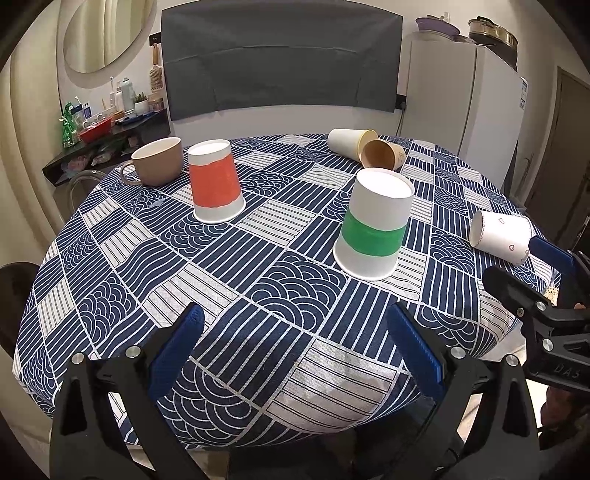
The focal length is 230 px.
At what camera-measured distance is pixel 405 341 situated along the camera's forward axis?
87 mm

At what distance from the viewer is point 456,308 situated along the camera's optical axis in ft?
0.600

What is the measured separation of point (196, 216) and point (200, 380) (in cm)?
20.9

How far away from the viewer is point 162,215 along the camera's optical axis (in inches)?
11.49

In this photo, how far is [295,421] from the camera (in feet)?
0.394

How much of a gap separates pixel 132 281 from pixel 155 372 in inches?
7.53

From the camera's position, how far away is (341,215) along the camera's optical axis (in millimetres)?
295

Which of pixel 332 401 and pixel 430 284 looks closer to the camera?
pixel 332 401

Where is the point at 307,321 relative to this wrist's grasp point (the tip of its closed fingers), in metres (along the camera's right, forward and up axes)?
(0.011, 0.052, -0.033)

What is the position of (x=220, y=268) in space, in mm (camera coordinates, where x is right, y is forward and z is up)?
(-75, 223, -28)

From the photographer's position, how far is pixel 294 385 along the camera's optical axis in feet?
0.463

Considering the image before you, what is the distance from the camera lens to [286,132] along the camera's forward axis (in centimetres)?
103.8

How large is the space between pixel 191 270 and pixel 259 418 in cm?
15.8

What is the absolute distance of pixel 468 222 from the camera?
0.299 metres

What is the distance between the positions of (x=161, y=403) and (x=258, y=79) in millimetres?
1119

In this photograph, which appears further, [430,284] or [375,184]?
[430,284]

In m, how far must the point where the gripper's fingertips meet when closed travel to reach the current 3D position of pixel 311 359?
0.063

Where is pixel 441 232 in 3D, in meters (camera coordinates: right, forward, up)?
(0.212, 0.277, 0.012)

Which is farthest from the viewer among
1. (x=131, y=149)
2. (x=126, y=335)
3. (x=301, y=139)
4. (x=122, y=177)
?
(x=131, y=149)

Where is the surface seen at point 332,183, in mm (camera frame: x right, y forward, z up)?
(62, 357, 92)

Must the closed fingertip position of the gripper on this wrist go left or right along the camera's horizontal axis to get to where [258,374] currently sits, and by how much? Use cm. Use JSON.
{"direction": "left", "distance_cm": 2.6}

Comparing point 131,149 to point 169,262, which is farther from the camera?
point 131,149

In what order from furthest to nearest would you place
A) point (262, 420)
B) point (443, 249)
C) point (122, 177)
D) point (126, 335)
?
point (122, 177) → point (443, 249) → point (126, 335) → point (262, 420)

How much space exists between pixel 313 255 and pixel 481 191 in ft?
1.585

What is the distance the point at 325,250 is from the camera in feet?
0.807

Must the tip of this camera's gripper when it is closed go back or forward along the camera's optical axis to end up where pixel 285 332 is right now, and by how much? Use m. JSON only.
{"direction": "forward", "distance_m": 0.044}

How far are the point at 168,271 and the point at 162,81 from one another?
3.413 feet
